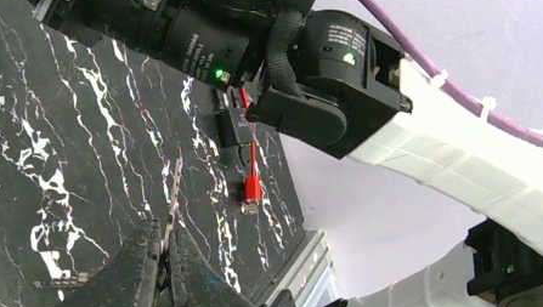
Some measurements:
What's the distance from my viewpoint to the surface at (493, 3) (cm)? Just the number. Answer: 77
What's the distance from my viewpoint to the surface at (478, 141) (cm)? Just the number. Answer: 36
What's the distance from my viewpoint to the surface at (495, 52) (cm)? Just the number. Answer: 79
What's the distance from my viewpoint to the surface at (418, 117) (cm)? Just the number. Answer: 34
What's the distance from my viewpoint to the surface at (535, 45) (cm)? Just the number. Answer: 77
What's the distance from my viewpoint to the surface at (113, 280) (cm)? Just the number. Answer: 9
